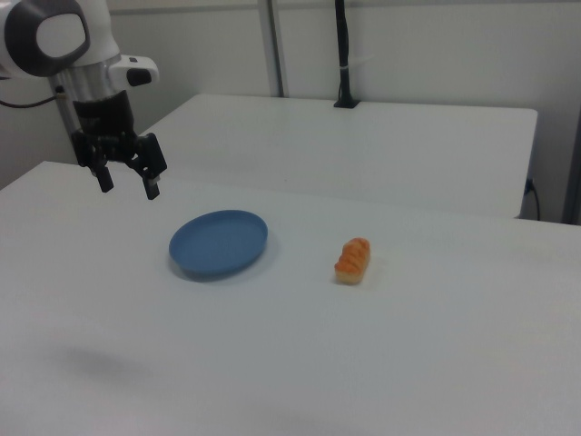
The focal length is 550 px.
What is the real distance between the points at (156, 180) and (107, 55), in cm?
19.4
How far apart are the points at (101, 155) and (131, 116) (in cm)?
8.1
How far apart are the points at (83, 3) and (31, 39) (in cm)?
10.1
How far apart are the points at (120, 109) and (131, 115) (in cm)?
2.7
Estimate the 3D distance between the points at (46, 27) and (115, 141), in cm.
20.6
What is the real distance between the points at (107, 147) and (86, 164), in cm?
6.7
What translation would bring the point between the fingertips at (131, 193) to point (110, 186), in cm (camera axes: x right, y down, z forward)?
-3.9, -1.1, 1.7
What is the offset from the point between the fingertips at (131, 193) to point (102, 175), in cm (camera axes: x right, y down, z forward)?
-4.5, -2.7, -0.2
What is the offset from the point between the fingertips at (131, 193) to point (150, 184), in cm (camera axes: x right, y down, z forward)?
4.0, -1.1, -4.0
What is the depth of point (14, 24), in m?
0.612
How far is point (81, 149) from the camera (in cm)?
84.8
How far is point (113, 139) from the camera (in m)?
0.807
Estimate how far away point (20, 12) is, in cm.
61.5
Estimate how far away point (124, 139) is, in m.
0.797
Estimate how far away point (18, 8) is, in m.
0.616
